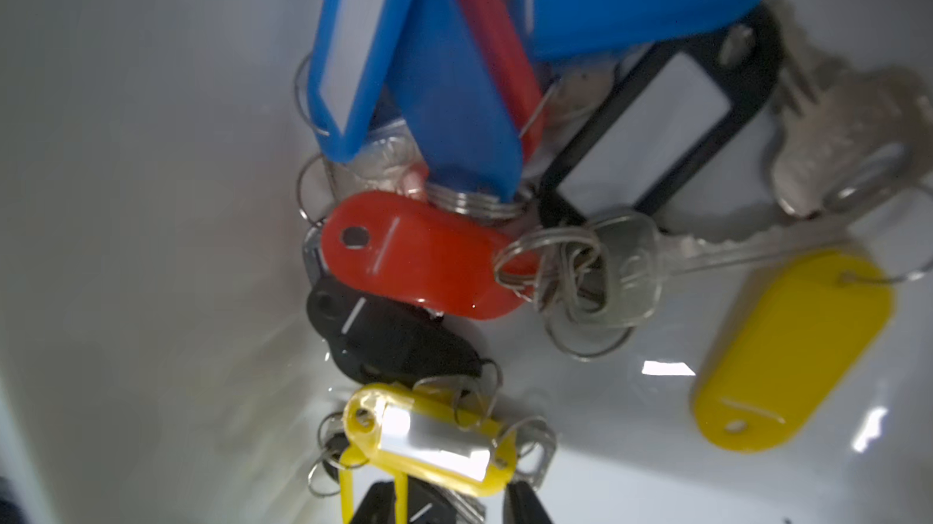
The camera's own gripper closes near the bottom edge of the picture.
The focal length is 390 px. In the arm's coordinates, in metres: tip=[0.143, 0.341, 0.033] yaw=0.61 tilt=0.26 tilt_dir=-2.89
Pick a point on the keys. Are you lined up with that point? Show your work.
Keys: pixel (425, 252)
Going straight down, the gripper lands at: (446, 467)
Error right in the image ≈ -0.003 m
Error up in the image ≈ 0.058 m
Image right, in the arm's axes = (cos(yaw), sin(yaw)) = (cos(0.61), sin(0.61)) = (0.820, 0.573)
Image up, in the arm's axes = (-sin(yaw), cos(yaw)) = (-0.573, 0.820)
Move = error right * image right + error up * image up = -0.003 * (0.820, 0.573) + 0.058 * (-0.573, 0.820) = (-0.036, 0.046) m
Goal = tip + move = (0.143, 0.341) + (-0.036, 0.046) = (0.107, 0.387) m
Distance to move = sqrt((-0.036)^2 + 0.046^2) = 0.058 m
Lined up (within 0.02 m)? 0.058 >= 0.02, so no
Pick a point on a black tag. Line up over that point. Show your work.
Black tag: pixel (431, 519)
Going straight down, the gripper lands at: (446, 467)
Error right in the image ≈ -0.006 m
Error up in the image ≈ -0.028 m
Image right, in the arm's axes = (cos(yaw), sin(yaw)) = (cos(0.61), sin(0.61)) = (0.820, 0.573)
Image up, in the arm's axes = (-sin(yaw), cos(yaw)) = (-0.573, 0.820)
Move = error right * image right + error up * image up = -0.006 * (0.820, 0.573) + (-0.028) * (-0.573, 0.820) = (0.011, -0.026) m
Goal = tip + move = (0.143, 0.341) + (0.011, -0.026) = (0.154, 0.315) m
Distance to move = sqrt(0.011^2 + (-0.026)^2) = 0.028 m
Lined up before moving (within 0.02 m)? 0.028 >= 0.02, so no
